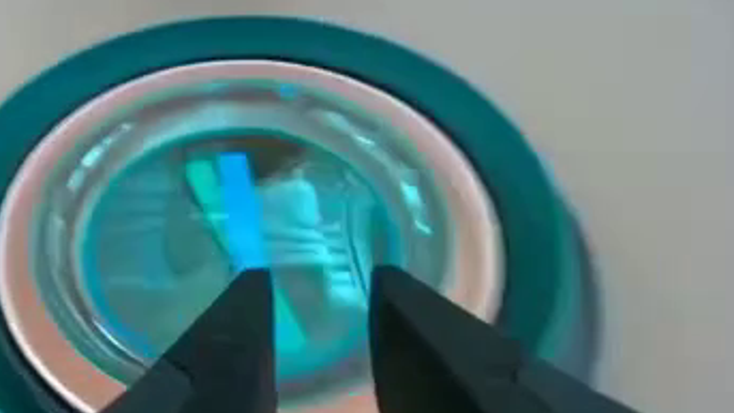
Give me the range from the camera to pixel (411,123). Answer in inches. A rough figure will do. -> That's 12 in.
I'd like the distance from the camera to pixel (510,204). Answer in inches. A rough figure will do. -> About 12 in.
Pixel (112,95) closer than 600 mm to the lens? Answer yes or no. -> Yes.
